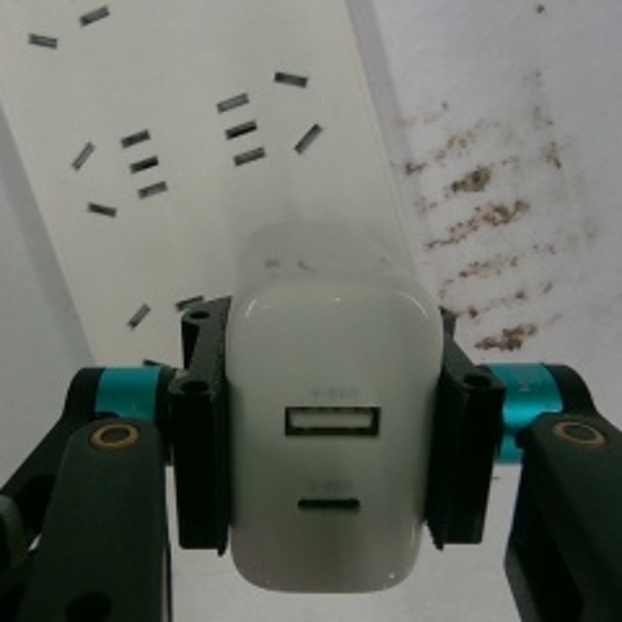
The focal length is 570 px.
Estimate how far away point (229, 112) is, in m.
0.131
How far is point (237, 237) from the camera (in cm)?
13.7
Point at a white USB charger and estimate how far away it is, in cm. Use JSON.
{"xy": [333, 454], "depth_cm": 8.4}
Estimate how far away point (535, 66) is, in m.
0.144
